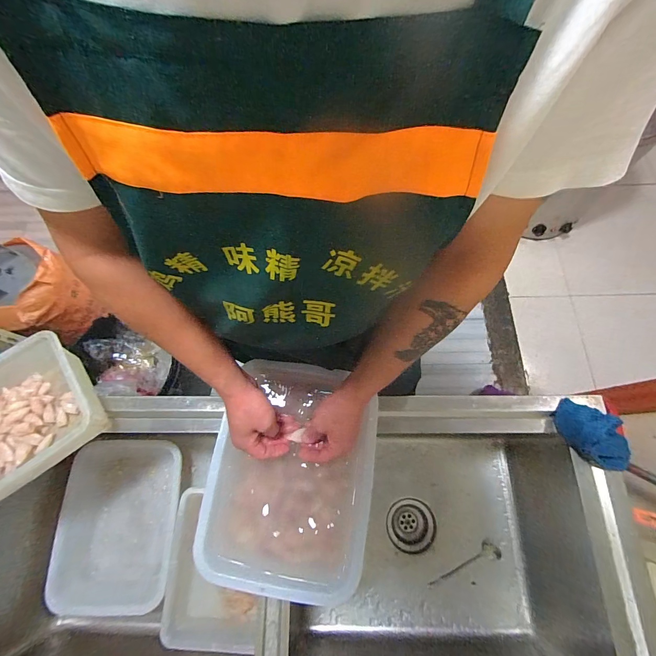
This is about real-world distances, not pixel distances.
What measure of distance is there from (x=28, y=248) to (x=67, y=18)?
1.199m

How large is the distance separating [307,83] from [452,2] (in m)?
0.075

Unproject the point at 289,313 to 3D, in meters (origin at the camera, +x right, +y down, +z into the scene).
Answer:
(-0.040, -0.015, 0.342)

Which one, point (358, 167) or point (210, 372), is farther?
point (210, 372)

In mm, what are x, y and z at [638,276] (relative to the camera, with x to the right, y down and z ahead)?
(1537, -255, 1629)

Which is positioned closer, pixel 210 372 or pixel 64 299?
pixel 210 372

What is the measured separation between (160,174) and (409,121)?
0.516 ft

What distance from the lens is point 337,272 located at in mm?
296

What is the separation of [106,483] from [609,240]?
2.428m

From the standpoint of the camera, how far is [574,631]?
59.1 centimetres

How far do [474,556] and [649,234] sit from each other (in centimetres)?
191.3

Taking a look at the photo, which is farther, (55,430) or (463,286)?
(55,430)

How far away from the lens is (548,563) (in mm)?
664

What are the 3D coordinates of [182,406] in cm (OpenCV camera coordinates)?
(-27.7, 14.9, 62.7)

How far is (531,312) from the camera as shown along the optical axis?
1.497m

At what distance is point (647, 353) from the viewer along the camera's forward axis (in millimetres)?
1535

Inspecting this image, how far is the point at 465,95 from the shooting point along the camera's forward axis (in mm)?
180

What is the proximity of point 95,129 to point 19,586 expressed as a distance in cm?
89.9

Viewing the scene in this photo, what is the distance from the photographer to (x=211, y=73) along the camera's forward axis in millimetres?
170

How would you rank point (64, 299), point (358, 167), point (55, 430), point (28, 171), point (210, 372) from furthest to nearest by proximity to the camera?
point (64, 299)
point (55, 430)
point (210, 372)
point (28, 171)
point (358, 167)

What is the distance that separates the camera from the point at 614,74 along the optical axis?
0.194 m

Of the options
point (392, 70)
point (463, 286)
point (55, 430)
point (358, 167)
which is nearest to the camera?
point (392, 70)

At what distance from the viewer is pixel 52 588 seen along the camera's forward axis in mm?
656
